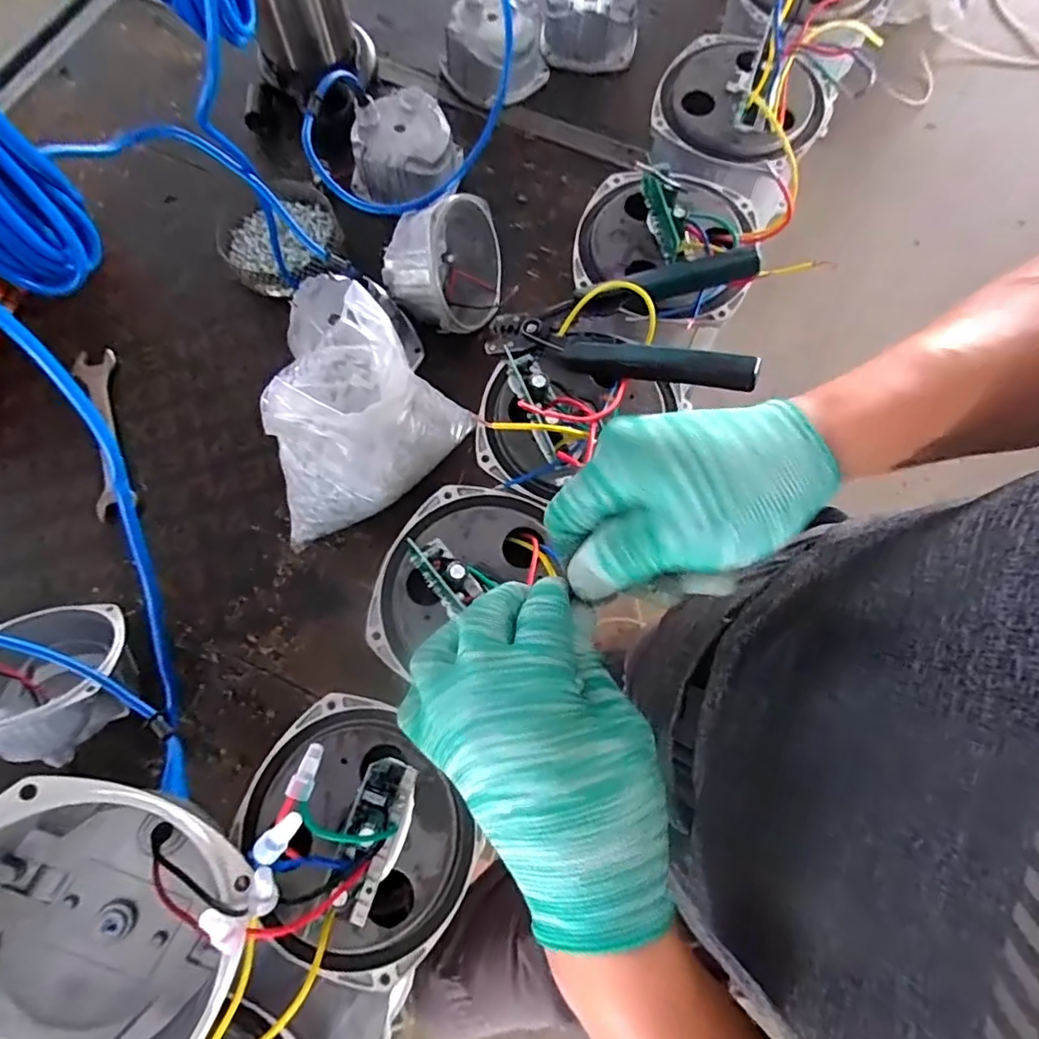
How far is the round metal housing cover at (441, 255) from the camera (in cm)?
62.4
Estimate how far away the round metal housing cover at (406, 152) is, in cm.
70.3
